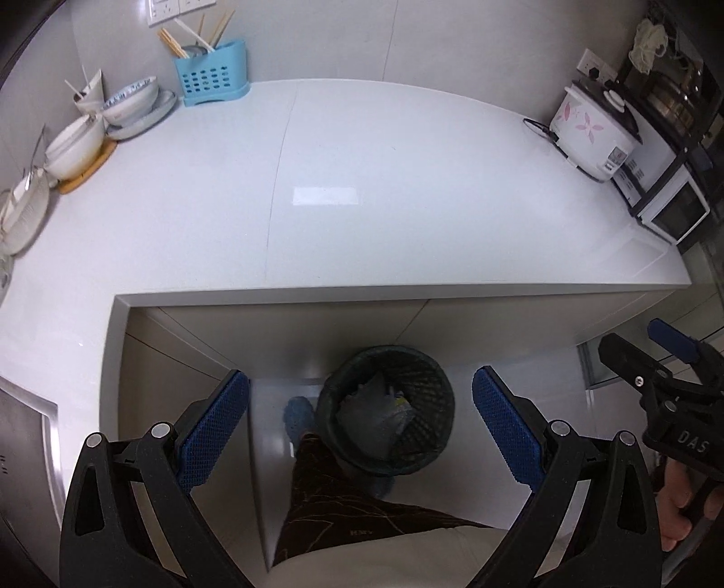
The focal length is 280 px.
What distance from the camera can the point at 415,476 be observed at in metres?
0.91

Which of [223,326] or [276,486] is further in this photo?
[276,486]

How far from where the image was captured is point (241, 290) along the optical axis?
0.886 feet

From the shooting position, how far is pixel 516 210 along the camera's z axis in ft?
1.21

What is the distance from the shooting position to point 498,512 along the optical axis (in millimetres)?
841

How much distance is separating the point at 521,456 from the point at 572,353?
162.6 centimetres

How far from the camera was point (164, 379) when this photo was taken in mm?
387

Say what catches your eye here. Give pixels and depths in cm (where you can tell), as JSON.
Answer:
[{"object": "white counter", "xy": [362, 190], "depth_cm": 34.2}, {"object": "rice cooker", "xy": [593, 131]}, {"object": "blue utensil holder", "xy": [213, 75]}, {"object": "dark mesh waste bin", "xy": [386, 410]}]

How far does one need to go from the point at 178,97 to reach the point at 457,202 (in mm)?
706

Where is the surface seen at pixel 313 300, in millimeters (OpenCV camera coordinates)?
(-50, 3, 304)

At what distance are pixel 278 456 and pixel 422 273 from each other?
3.107 ft

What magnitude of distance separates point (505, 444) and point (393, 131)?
480 millimetres

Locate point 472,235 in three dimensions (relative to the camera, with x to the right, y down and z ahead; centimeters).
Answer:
(14.6, -7.9, 33.2)

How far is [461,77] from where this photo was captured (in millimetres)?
496

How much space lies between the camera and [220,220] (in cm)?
30.1

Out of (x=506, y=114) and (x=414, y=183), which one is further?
(x=506, y=114)

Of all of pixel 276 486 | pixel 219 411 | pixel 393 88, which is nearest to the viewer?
pixel 219 411

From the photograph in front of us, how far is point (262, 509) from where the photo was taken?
0.80 meters
